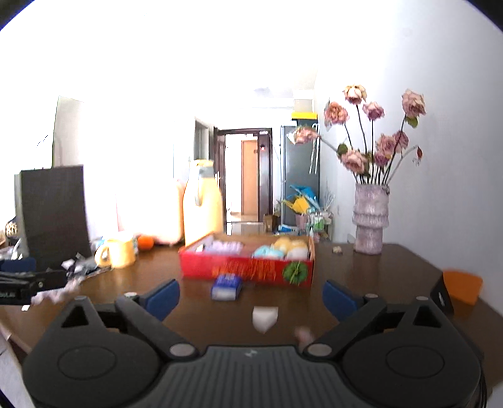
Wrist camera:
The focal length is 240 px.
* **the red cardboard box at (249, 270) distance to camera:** 0.53 metres
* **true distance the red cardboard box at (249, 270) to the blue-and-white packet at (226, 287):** 0.08 metres
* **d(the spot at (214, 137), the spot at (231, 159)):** 0.90 metres
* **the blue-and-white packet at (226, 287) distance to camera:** 0.47 metres
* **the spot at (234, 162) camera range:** 5.34 metres
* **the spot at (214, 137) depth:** 4.52 metres
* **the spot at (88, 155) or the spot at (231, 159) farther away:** The spot at (231, 159)
